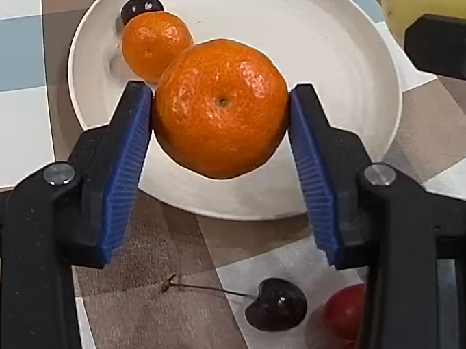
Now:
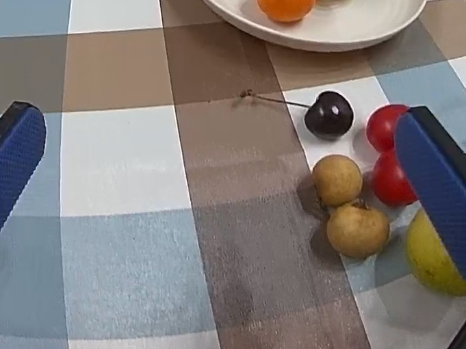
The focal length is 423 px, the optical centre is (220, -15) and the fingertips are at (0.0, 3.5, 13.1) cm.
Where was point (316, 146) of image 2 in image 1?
[261, 341]
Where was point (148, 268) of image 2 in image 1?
out of view
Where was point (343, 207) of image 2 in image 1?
out of view
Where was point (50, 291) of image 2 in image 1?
out of view
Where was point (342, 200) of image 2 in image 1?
out of view
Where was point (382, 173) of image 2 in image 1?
out of view
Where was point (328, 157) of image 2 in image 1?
out of view
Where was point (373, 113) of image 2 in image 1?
[332, 296]
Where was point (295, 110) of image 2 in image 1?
[234, 299]
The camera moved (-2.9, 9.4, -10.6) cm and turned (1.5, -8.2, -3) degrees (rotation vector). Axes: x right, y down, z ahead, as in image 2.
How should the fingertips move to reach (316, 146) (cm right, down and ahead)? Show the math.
Match in image 1: (261, 341)
Lens distortion: too large to triangulate
Depth: about 27.5 cm
Right of the camera: about 6.7 cm
Down from the camera: about 11.3 cm
From the fingertips = (right, down, depth) - fingertips = (6.7, 11.3, 27.5) - (0.0, 3.5, 13.1) = (6.7, 7.8, 14.4) cm
Between the fingers? no
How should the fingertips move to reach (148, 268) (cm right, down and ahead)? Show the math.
Match in image 1: out of view, so can't triangulate
Depth: about 20.0 cm
Right of the camera: about -4.1 cm
Down from the camera: about 16.3 cm
From the fingertips = (right, down, depth) - fingertips = (-4.1, 16.3, 20.0) - (0.0, 3.5, 13.1) = (-4.1, 12.8, 6.9) cm
Between the fingers? no
